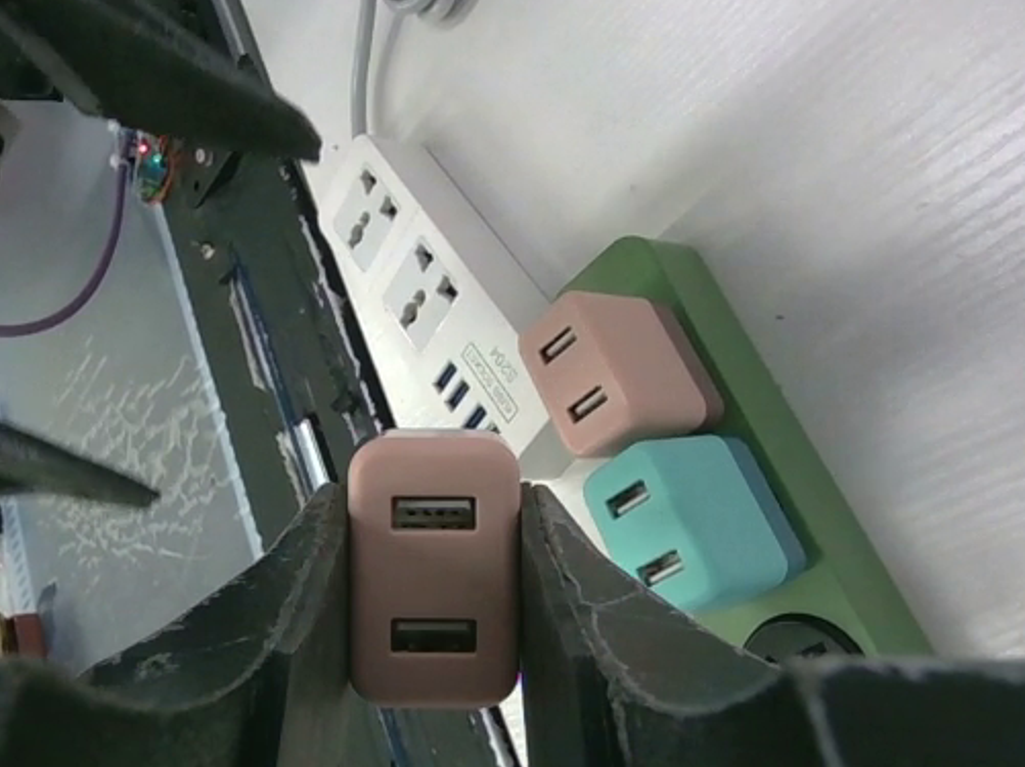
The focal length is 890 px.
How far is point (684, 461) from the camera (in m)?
0.212
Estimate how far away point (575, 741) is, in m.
0.069
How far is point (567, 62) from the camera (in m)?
0.324
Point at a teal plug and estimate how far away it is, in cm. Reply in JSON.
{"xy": [694, 528], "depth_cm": 20.0}
